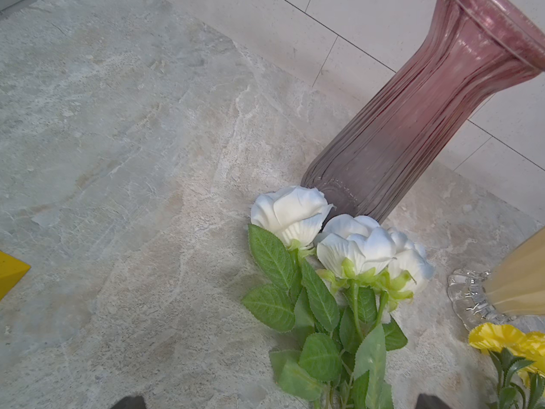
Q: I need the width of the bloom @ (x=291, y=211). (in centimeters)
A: 6 cm wide.
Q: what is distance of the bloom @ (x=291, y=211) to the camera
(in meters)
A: Looks like 0.25 m.
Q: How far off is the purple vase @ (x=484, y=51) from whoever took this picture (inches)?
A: It's 8 in away.
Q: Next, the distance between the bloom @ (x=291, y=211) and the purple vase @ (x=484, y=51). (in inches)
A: About 7 in.
